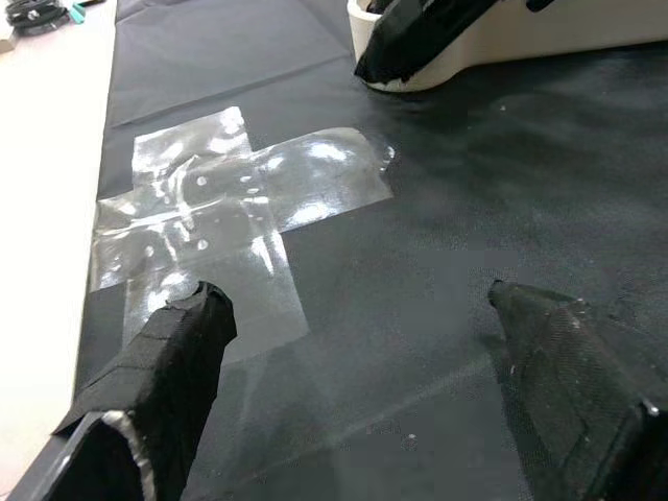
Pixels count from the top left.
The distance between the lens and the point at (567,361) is 7.1 cm.
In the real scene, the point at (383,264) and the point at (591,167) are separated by 9.6 cm, point to point.
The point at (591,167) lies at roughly 17.3 cm from the camera.
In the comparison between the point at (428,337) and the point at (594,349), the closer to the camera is the point at (594,349).
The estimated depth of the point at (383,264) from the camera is 16.0 cm.
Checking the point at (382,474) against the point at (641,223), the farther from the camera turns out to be the point at (641,223).
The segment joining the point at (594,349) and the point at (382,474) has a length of 6.9 cm.
